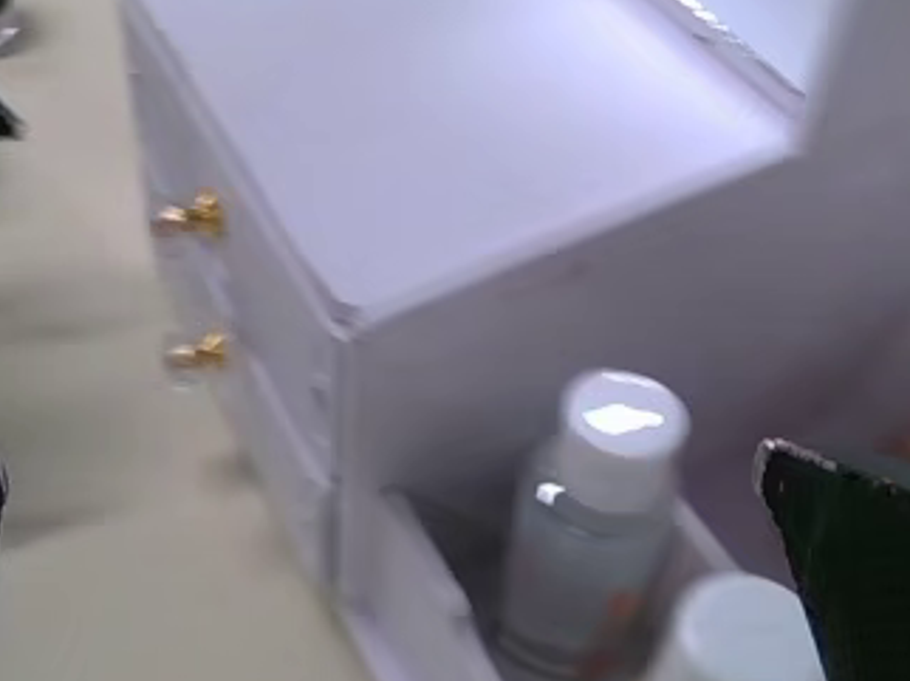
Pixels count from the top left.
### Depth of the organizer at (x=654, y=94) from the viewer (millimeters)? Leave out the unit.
270

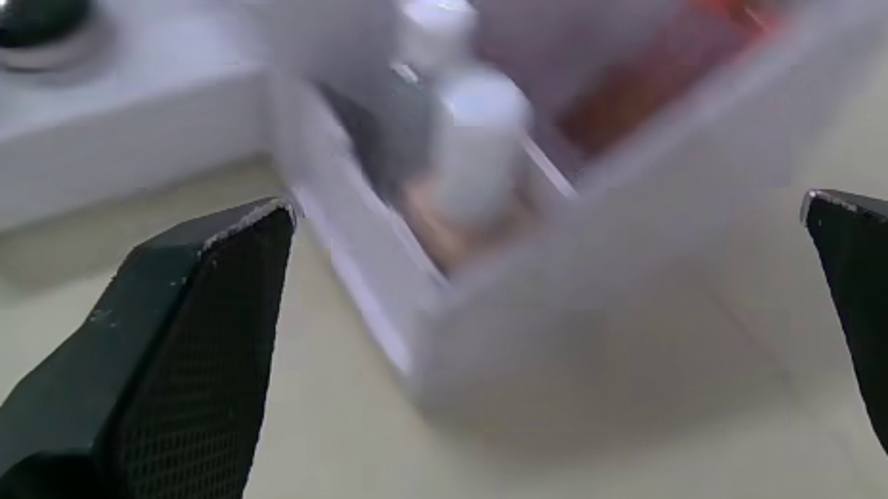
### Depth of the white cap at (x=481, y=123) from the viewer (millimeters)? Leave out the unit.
201

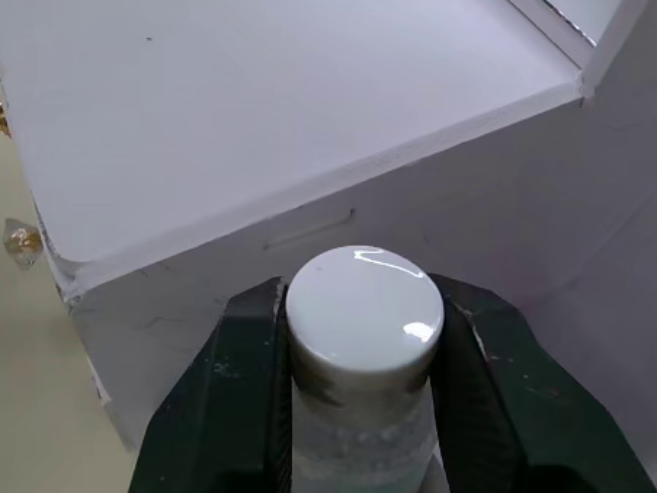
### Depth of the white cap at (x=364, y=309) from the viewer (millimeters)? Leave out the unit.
83

